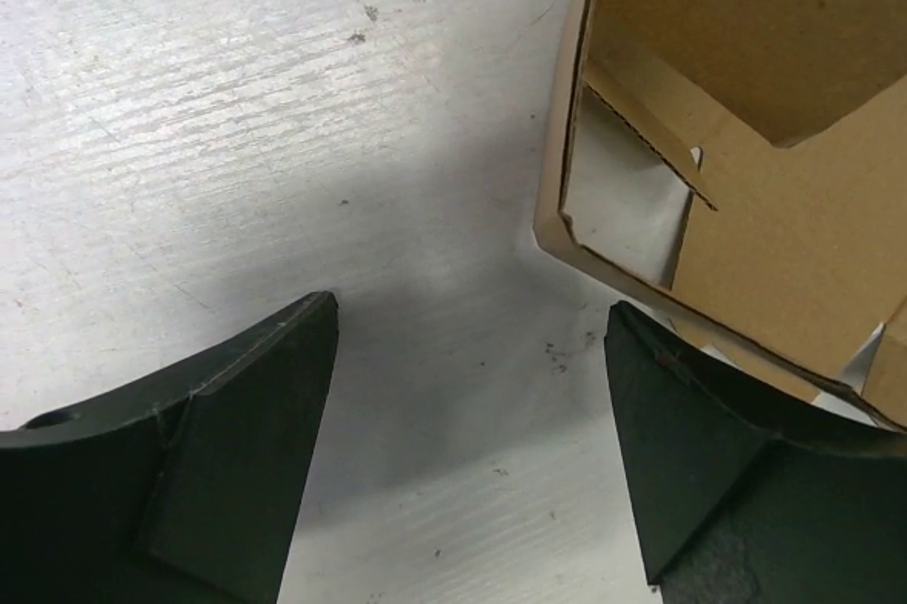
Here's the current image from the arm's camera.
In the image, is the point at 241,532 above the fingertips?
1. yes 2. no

2

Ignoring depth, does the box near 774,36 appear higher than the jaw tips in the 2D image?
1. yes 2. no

1

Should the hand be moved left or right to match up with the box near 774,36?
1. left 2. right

2

